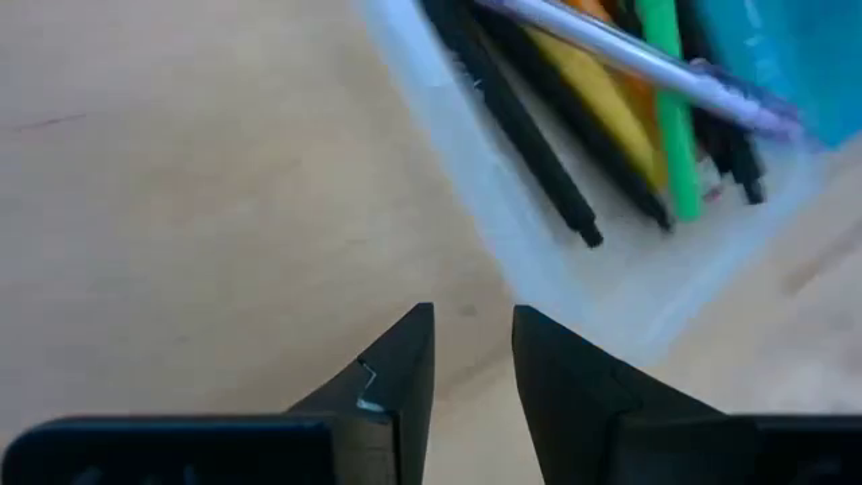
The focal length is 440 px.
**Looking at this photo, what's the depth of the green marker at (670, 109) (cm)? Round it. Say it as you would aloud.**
seventeen centimetres

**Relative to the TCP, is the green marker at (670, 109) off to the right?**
yes

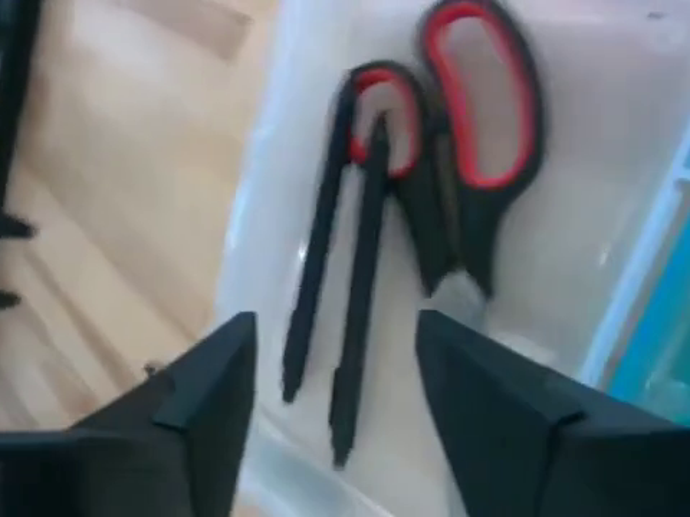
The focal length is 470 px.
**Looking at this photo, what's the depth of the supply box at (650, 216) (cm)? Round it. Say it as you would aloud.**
thirteen centimetres

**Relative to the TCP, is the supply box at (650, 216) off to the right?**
yes

